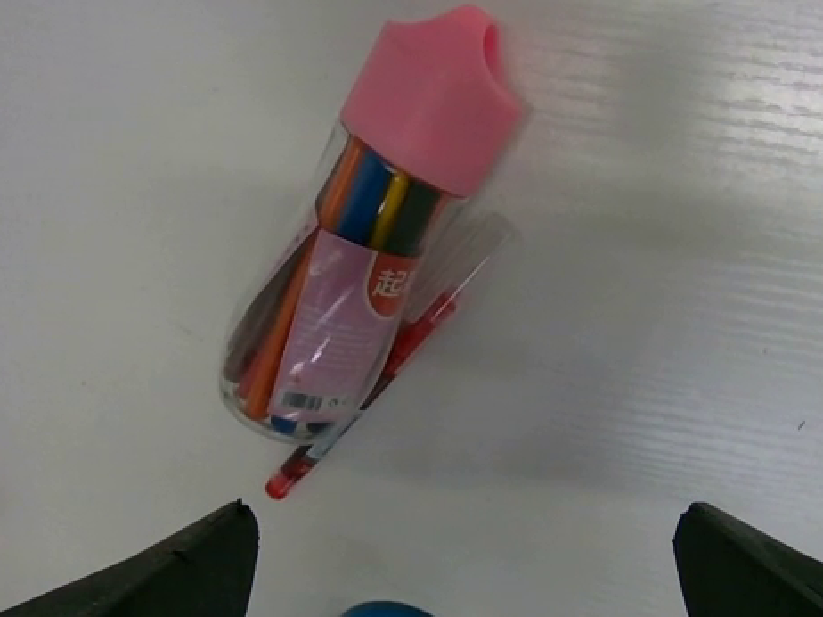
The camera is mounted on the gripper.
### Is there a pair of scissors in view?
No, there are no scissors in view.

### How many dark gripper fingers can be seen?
Two

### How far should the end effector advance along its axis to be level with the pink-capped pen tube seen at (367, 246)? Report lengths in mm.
79 millimeters.

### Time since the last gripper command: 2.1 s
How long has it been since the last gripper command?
2.1 s

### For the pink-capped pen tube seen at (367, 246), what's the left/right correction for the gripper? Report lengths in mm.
Left: 26 millimeters.

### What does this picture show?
A clear container of colored pencils or pens with a pink lid lies on a pale surface next to a red pen, with two dark gripper fingers at the bottom edge.

